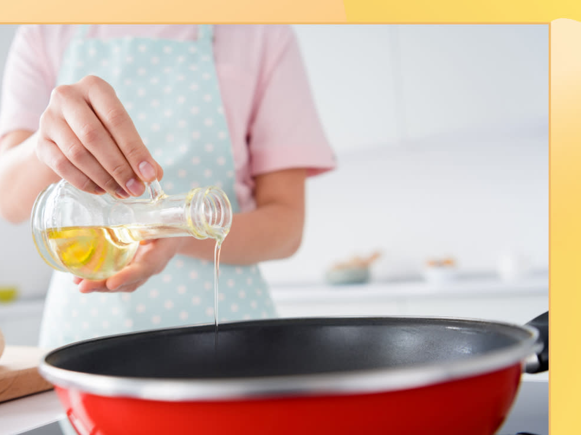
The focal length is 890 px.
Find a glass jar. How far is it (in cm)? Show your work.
Pixel: (119, 224)
Edges: (34, 236), (231, 210)
Apparent size = sqrt((231 - 34)^2 + (236 - 210)^2) = 199 px
Real size: about 15.7 cm
Depth = focal length * real size / apparent size = 890 * 15.7 / 199 = 70.2 cm
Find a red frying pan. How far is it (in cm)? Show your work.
Pixel: (294, 399)
Edges: (67, 413), (543, 367)
Apparent size = sqrt((543 - 67)^2 + (413 - 367)^2) = 478 px
Real size: about 27.7 cm
Depth = focal length * real size / apparent size = 890 * 27.7 / 478 = 51.6 cm
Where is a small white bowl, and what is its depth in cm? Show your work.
Pixel: (347, 275)
Edges: (325, 276), (368, 274)
Apparent size = sqrt((368 - 325)^2 + (276 - 274)^2) = 43 px
Real size: about 10.0 cm
Depth = focal length * real size / apparent size = 890 * 10.0 / 43 = 207.0 cm
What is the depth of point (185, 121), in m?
0.943
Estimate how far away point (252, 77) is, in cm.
97.1
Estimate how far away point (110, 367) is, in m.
0.632
